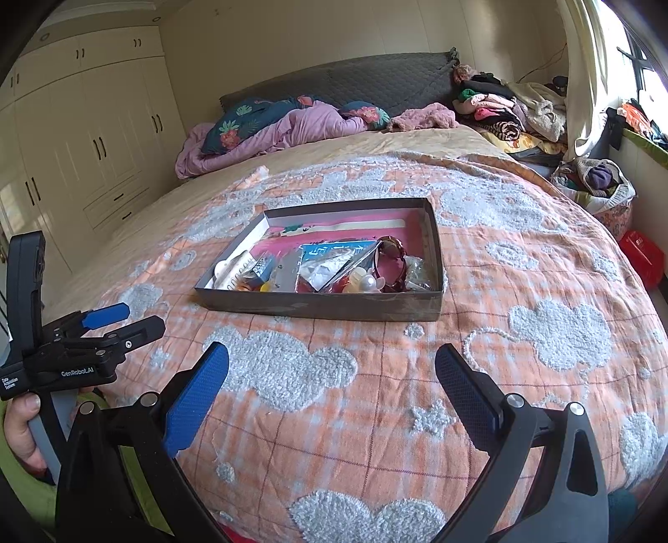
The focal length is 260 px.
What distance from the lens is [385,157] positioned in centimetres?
77.1

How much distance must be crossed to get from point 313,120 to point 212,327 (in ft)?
4.851

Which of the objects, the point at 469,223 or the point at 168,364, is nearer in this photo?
the point at 168,364

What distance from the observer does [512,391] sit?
15.8 cm

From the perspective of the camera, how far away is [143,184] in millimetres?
1947

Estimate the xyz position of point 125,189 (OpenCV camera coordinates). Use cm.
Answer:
(-195.1, -80.5, 174.6)

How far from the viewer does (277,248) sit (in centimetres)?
41.8

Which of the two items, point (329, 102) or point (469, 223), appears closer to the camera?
point (469, 223)

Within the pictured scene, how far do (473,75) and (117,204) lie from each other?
316.5cm

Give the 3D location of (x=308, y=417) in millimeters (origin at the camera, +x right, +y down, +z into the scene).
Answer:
(-19, 120, 191)

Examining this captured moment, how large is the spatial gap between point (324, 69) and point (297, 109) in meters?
0.695

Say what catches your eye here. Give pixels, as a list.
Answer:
- red bin (641, 257)

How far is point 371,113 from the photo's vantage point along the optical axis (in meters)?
1.350

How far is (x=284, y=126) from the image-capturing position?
1407 mm

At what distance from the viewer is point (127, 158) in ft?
5.526

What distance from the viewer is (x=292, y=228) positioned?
0.466 m

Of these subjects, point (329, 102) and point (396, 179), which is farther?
point (329, 102)

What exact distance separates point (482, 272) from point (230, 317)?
0.317 metres
